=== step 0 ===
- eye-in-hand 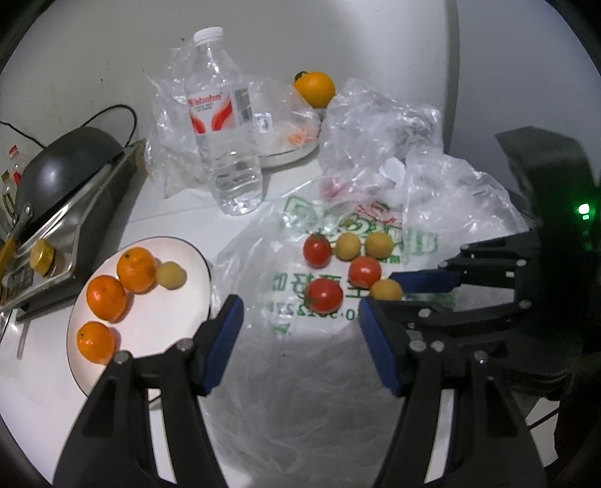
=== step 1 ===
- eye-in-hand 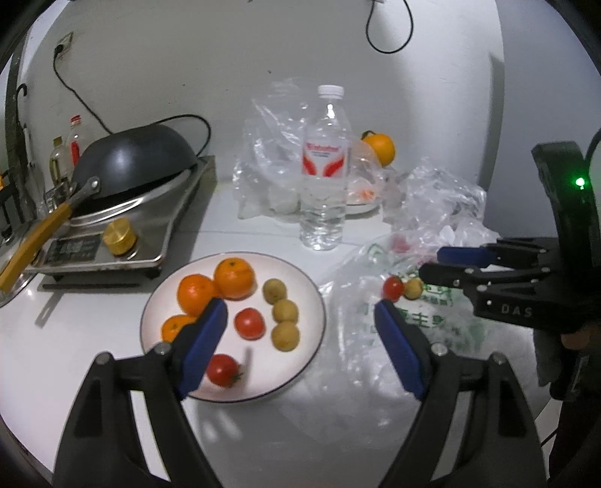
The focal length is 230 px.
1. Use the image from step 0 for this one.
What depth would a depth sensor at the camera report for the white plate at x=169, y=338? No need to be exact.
16 cm.
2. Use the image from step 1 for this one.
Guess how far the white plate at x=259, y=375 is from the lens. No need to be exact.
16 cm.
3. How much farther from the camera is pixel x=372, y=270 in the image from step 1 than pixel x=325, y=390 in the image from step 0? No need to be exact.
13 cm.
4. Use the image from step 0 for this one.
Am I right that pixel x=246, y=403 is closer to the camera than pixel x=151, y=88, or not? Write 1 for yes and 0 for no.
1
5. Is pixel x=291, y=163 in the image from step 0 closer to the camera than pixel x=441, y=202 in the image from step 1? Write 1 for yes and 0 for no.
0
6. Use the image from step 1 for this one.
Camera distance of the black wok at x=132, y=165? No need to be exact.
29 cm.
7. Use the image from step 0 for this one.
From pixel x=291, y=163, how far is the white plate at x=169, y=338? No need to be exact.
32 cm.
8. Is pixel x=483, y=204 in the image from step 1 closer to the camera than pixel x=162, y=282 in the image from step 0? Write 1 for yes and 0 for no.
0
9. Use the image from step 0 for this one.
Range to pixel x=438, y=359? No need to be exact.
6 cm.
